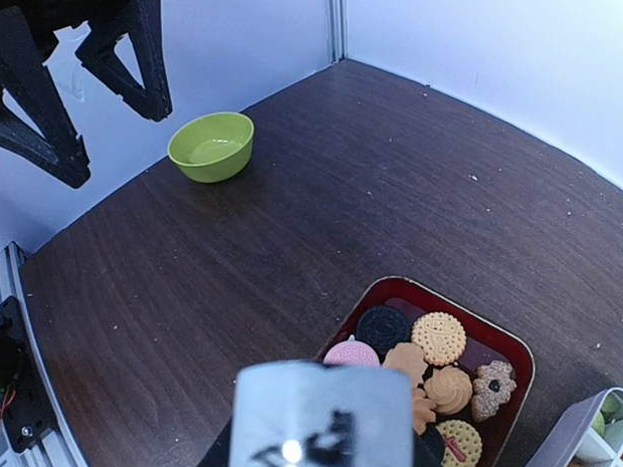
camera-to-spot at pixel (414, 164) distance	41.9 centimeters
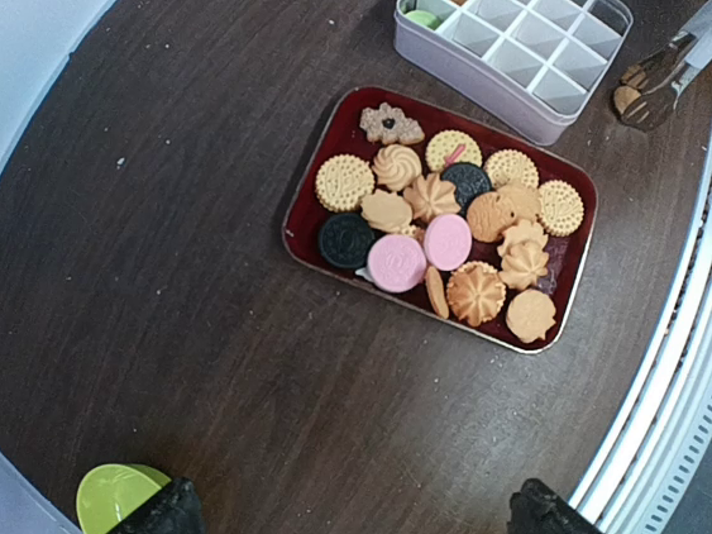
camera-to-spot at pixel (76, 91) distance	39.1 centimeters
